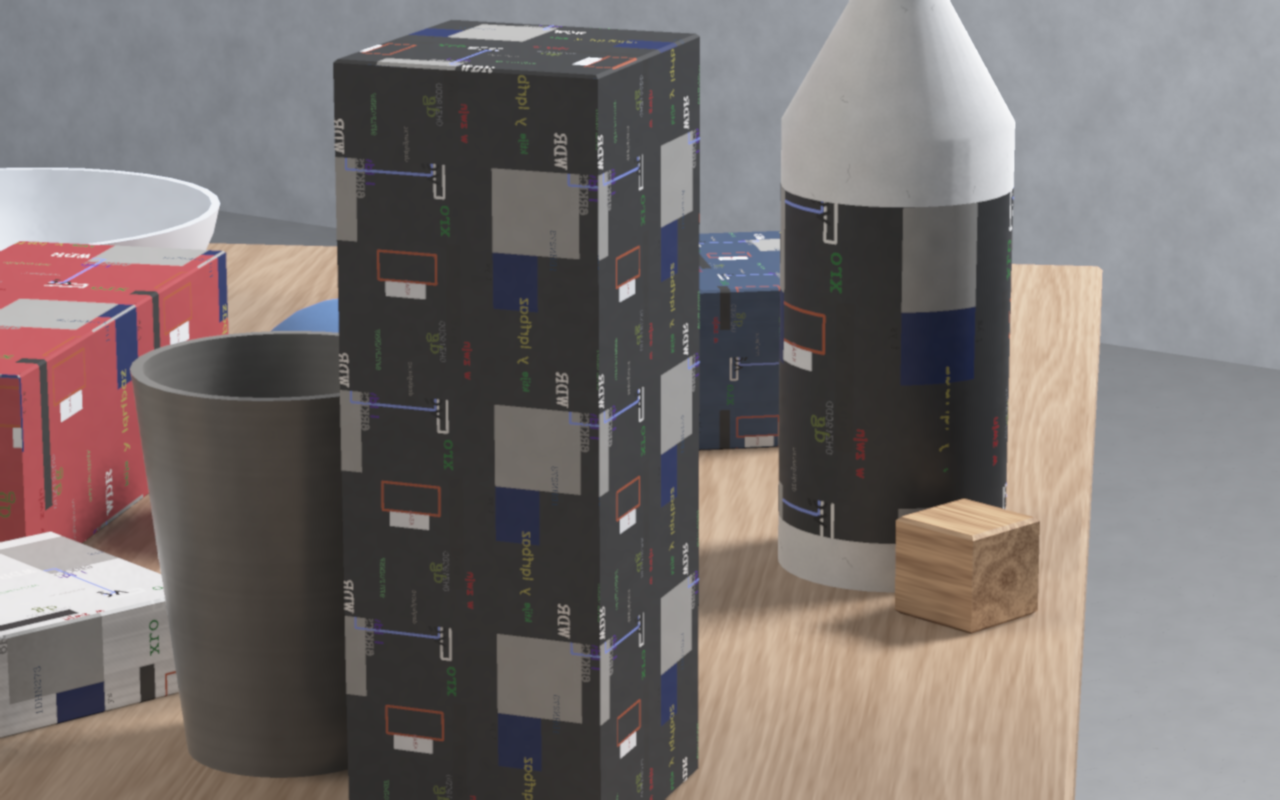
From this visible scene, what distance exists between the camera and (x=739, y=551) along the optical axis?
1.170m

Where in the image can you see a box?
[84,372]

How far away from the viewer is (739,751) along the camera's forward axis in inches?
39.03

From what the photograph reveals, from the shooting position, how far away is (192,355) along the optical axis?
996mm

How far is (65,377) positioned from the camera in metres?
1.156

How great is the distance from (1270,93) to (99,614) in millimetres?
3304

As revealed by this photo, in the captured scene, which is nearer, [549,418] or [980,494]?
[549,418]

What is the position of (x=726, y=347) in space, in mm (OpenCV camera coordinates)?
(29, -18, 1278)

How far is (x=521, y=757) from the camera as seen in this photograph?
916mm

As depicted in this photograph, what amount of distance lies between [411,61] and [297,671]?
0.170m

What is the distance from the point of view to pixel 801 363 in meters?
1.126

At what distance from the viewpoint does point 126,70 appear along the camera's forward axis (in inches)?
203.97

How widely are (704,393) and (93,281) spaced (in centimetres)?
20.8

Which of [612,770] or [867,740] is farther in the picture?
[867,740]

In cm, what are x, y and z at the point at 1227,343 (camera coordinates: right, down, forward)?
(66.6, -6.4, 427.8)

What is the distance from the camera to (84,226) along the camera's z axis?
1.490 metres

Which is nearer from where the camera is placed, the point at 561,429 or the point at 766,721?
the point at 561,429

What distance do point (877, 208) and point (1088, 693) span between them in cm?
209.5

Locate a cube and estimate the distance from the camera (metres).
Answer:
(967, 565), 1.083 metres
